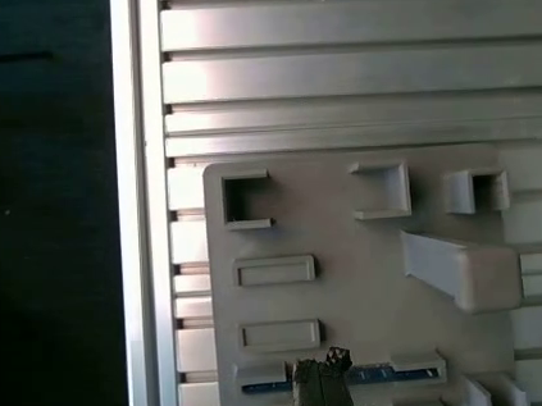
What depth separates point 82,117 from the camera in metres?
1.218

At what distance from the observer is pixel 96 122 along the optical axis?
3.990 feet

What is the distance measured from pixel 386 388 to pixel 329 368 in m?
0.236

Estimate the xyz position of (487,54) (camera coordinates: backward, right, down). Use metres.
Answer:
(-0.376, 0.165, -0.113)

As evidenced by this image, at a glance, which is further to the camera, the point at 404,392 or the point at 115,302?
the point at 115,302

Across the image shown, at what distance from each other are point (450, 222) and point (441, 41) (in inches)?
5.43

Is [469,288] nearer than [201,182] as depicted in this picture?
Yes

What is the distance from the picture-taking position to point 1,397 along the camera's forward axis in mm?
1225

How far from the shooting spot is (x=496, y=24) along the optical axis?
376 mm

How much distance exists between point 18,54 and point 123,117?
101.6 centimetres

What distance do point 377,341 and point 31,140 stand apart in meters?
1.102

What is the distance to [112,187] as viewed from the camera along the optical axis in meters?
1.213

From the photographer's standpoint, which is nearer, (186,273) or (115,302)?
(186,273)

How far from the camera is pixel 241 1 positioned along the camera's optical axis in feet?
1.244

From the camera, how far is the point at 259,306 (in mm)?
372

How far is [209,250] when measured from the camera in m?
0.373

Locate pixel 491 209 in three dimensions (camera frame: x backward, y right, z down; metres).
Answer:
(-0.352, 0.155, 0.004)
